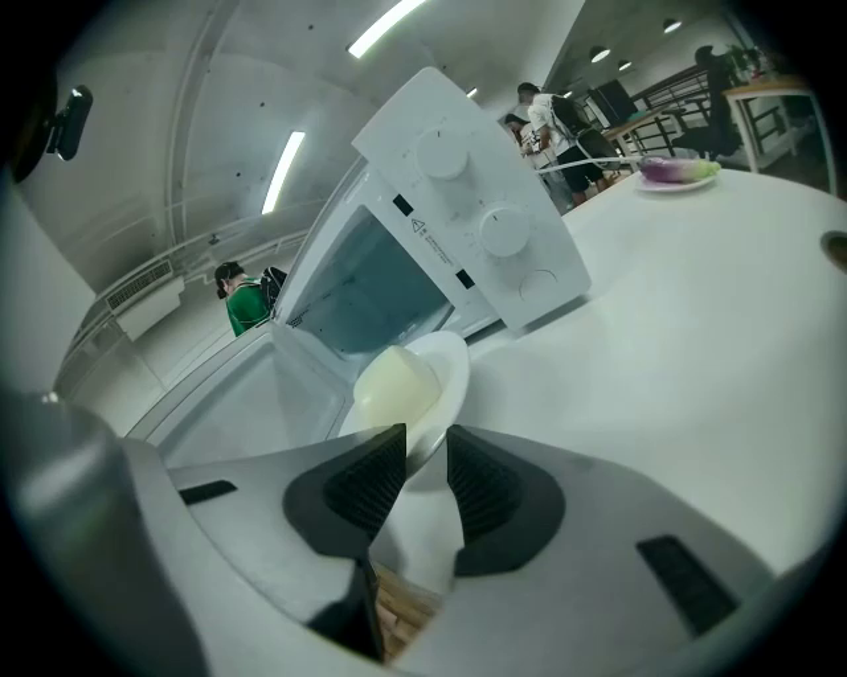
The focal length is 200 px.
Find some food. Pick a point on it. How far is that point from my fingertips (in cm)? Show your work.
Where the fingertips would meet: at (413, 424), depth ≈ 10.7 cm
Food: at (399, 386), depth ≈ 12.4 cm
Forward = object depth - fingertip depth = 12.4 - 10.7 = 1.7 cm
Right of the fingertips ≈ -1.0 cm
Down from the fingertips ≈ -1.7 cm
Total distance = sqrt(forward^2 + right^2 + down^2) = sqrt(1.7^2 + (-1.0)^2 + (-1.7)^2) = 2.6 cm
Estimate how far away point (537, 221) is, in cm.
13.4
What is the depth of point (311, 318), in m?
0.39
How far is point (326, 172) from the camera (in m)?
3.17
